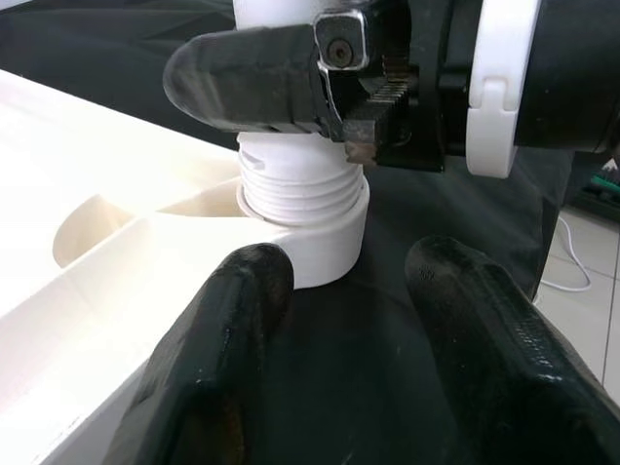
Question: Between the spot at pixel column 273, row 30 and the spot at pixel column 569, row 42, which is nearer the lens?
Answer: The spot at pixel column 569, row 42

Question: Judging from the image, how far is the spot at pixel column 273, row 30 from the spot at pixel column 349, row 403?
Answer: About 4.8 inches

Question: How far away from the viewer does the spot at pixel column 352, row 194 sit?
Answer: About 6.0 inches

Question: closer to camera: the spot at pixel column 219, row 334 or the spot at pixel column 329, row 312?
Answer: The spot at pixel column 219, row 334

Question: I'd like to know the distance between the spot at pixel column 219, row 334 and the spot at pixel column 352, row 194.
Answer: About 3.9 inches

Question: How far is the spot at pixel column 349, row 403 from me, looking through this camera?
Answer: About 5.4 inches

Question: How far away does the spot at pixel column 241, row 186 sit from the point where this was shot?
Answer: About 6.1 inches

